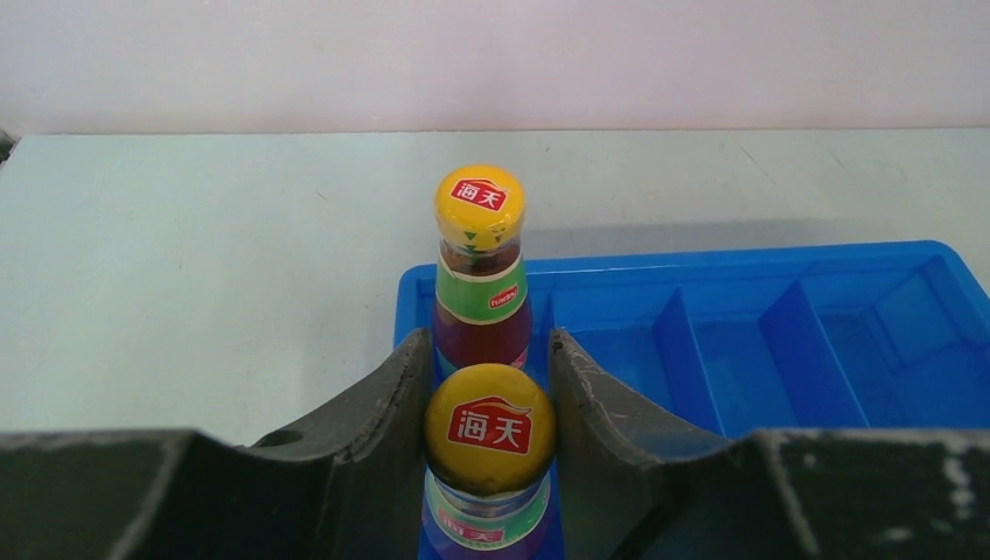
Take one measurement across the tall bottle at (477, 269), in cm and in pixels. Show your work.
Physical span ≈ 3.5 cm
Edge pixels: (438, 272), (523, 267)
Span in pixels = sqrt((523 - 438)^2 + (272 - 267)^2) = 85 px
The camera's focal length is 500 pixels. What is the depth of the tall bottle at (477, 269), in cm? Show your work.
Depth = focal length * physical span / span in pixels = 500 * 3.5 / 85 = 20.6 cm
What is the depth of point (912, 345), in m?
0.34
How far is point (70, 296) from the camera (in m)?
0.37
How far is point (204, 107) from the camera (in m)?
0.46
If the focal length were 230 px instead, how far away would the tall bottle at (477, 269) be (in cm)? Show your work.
Depth = focal length * physical span / span in pixels = 230 * 3.5 / 85 = 9.5 cm
